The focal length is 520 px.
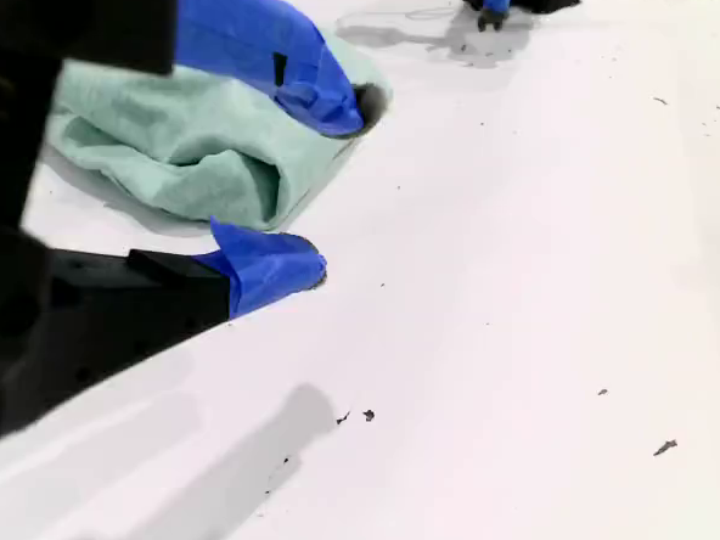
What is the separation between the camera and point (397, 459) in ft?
0.343

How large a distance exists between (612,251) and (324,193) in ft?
0.288

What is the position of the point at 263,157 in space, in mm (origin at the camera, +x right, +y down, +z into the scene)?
(-27, -35, 147)

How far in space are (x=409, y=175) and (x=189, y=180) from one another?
0.069m

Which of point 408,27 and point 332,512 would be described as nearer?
point 332,512

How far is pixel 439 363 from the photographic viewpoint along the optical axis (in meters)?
0.121

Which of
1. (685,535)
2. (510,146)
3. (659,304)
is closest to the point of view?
(685,535)

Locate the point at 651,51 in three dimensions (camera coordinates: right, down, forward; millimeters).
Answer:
(137, -113, 244)

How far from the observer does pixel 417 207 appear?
6.29 inches

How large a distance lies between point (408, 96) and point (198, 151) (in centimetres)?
9.6

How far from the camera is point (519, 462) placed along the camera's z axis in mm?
103

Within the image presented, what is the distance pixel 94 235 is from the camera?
153 millimetres

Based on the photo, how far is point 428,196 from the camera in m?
0.164

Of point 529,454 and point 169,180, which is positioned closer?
point 529,454

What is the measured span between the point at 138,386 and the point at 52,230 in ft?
0.218

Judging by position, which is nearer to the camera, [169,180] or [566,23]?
[169,180]

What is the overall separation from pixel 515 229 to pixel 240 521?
0.107 m

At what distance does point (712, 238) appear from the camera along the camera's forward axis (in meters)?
0.149

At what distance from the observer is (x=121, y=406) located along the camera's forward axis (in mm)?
116

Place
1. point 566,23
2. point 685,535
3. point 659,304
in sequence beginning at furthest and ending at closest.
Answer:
point 566,23
point 659,304
point 685,535

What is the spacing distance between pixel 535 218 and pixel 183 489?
0.390 ft

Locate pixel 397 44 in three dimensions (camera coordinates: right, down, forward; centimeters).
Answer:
(1.9, -12.4, 26.2)

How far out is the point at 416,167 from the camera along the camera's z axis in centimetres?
17.7
